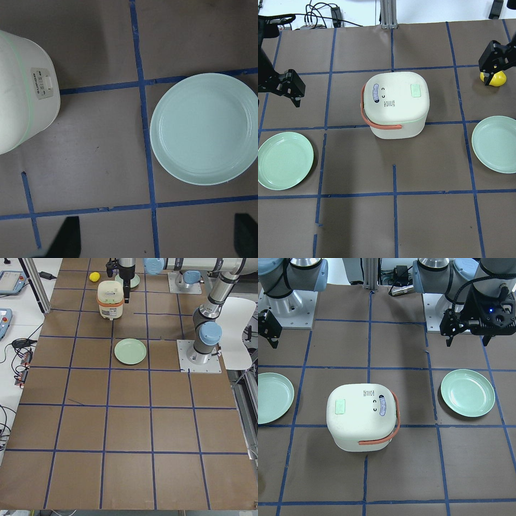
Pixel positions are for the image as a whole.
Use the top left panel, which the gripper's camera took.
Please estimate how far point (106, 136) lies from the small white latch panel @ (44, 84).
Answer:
15.5 cm
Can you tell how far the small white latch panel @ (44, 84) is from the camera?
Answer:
37.3 cm
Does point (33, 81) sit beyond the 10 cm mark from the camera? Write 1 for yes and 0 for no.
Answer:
1
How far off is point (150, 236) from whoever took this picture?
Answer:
52.0 cm
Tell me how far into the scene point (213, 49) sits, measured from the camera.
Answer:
43.1 cm
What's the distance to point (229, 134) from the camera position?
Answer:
45.3 cm
